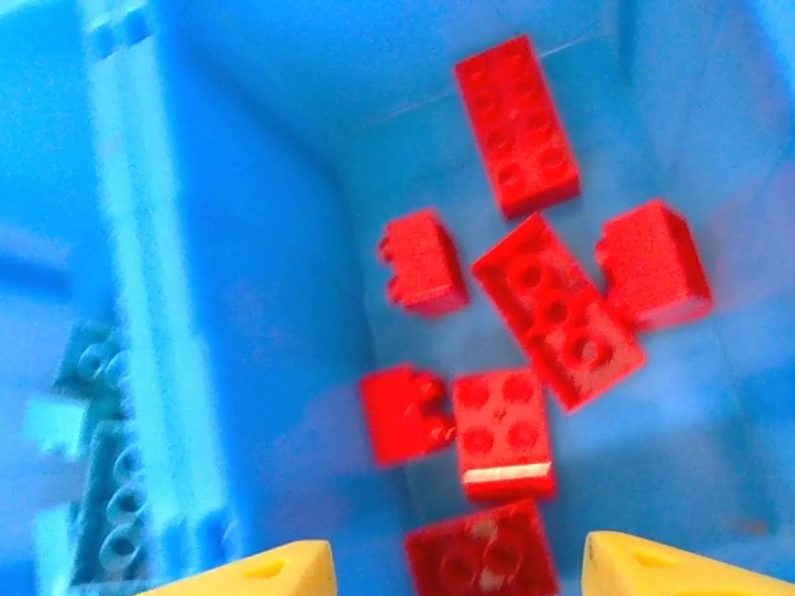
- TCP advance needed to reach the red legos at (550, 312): 11.4 cm
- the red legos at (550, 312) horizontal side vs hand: right
